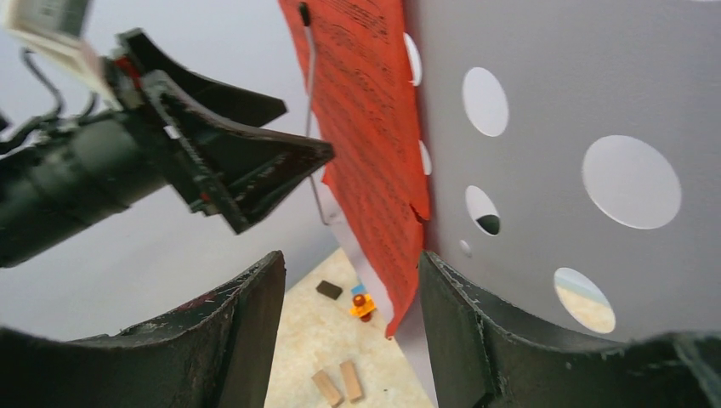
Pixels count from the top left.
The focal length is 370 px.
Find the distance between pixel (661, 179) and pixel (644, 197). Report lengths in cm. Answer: 0.5 centimetres
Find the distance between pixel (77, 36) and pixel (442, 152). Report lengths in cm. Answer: 17.9 centimetres
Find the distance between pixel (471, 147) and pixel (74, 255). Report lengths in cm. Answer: 73.2 centimetres
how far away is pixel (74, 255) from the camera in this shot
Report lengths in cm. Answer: 61.9 centimetres
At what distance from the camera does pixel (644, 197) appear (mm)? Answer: 67 millimetres
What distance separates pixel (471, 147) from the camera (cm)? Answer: 11.9 centimetres
